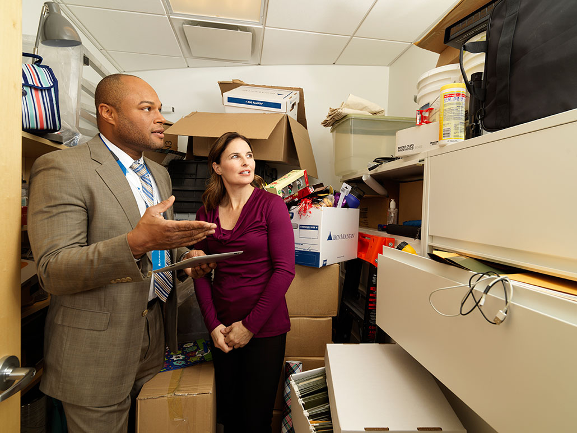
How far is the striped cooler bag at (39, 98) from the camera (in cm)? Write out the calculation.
Opposite edges: (40, 56), (39, 133)
True size ≈ 27.5 cm
Size in the image = √((40 - 39)² + (133 - 56)²) = 77 px
Focal length ≈ 310 px
Distance = focal length × true size / size in the image = 310 × 27.5 / 77 = 110.7 cm
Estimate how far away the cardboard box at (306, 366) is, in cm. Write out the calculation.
Opposite edges: (323, 356), (273, 407)
True size ≈ 41.4 cm
Size in the image = √((323 - 273)² + (407 - 356)²) = 71 px
Distance = focal length × true size / size in the image = 310 × 41.4 / 71 = 180.8 cm
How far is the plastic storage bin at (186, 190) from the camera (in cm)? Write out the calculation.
Opposite edges: (188, 160), (188, 213)
True size ≈ 37.6 cm
Size in the image = 213 - 160 = 53 px
Distance = focal length × true size / size in the image = 310 × 37.6 / 53 = 219.9 cm
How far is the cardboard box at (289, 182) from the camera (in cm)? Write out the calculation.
Opposite edges: (267, 191), (305, 169)
True size ≈ 25.7 cm
Size in the image = √((305 - 267)² + (191 - 169)²) = 44 px
Distance = focal length × true size / size in the image = 310 × 25.7 / 44 = 181.1 cm
